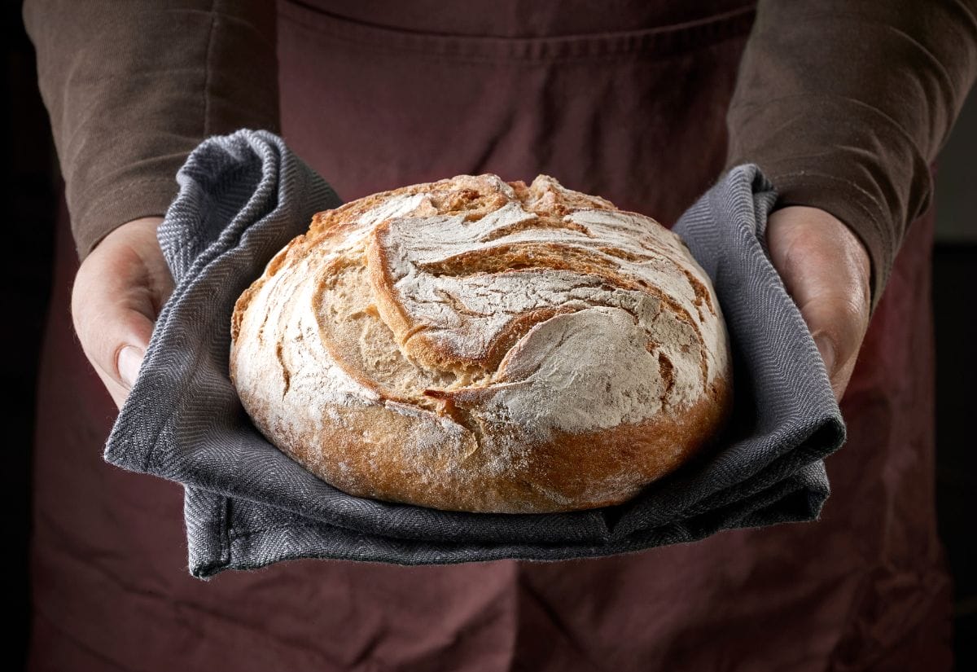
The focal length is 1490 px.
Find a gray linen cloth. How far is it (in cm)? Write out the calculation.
Location: (339, 523)
Edges: (140, 376), (843, 429)
Span in the image = sqrt((843 - 140)^2 + (429 - 376)^2) = 705 px
Actual span: about 34.0 cm
Depth = focal length * actual span / span in the image = 1490 * 34.0 / 705 = 71.9 cm
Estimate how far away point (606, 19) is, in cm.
100.9
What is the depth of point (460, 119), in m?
1.03
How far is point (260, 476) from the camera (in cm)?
69.6
